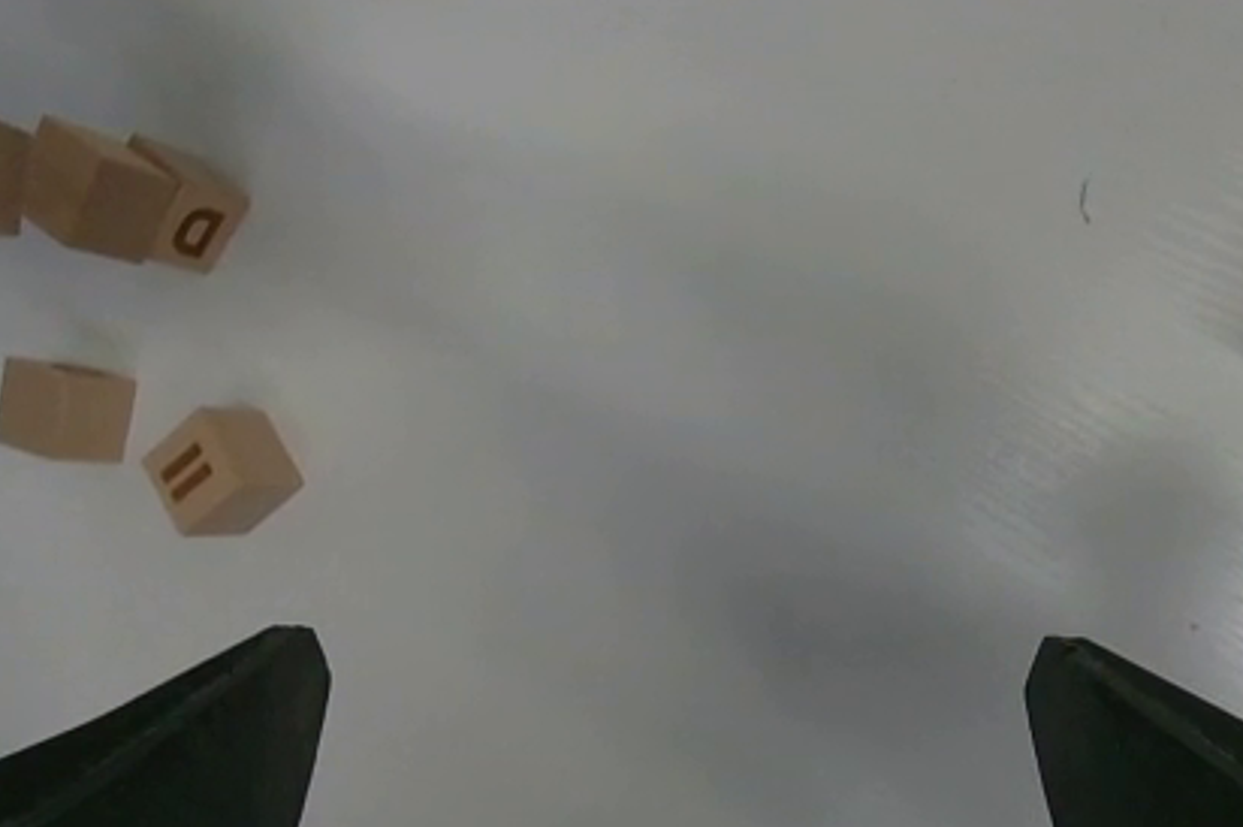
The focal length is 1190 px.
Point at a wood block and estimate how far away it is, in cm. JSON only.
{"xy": [221, 472], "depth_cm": 36.4}
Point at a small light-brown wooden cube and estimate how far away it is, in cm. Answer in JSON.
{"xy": [58, 411], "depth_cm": 38.8}
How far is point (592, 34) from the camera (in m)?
0.35
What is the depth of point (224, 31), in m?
0.40
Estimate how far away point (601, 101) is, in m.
0.35
